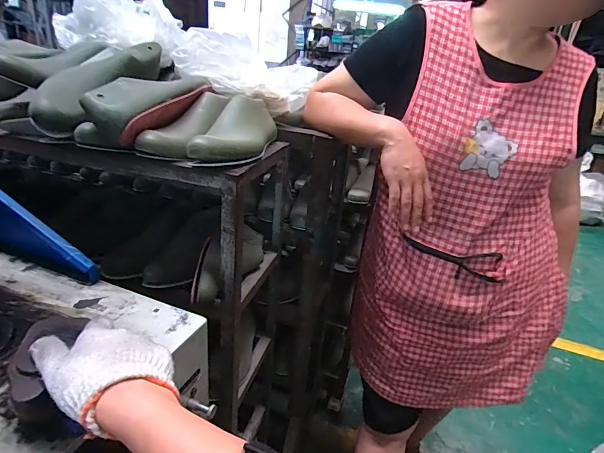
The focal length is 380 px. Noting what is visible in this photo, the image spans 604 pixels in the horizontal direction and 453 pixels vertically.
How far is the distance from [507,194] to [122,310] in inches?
27.11

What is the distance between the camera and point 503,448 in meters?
1.391

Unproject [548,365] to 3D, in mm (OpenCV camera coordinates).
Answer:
(1184, 670, 1806)

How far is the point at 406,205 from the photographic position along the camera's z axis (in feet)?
2.198

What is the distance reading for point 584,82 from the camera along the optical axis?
70.4cm

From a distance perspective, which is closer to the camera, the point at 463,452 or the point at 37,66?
the point at 37,66

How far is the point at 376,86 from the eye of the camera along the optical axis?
30.94 inches

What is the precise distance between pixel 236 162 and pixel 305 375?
0.709 m

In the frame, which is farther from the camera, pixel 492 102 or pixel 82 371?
pixel 492 102

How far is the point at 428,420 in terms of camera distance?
3.746 ft

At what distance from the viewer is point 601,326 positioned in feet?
6.802

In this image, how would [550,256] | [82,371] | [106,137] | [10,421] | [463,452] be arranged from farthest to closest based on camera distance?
1. [463,452]
2. [550,256]
3. [106,137]
4. [10,421]
5. [82,371]

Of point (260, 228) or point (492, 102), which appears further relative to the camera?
point (260, 228)

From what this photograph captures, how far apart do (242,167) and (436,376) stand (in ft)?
2.137

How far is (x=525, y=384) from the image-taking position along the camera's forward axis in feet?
2.972

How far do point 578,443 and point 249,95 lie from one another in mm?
1706

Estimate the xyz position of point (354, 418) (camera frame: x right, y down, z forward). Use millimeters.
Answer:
(194, 715, 1401)

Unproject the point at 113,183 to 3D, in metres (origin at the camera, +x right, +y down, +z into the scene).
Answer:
(-0.483, -0.109, 0.964)

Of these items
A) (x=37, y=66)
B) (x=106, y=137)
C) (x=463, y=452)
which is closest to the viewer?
(x=106, y=137)

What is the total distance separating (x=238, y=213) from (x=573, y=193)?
0.748 m

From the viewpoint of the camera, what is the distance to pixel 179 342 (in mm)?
506

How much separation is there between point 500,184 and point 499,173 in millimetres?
21

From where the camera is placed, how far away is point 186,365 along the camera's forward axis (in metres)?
0.533
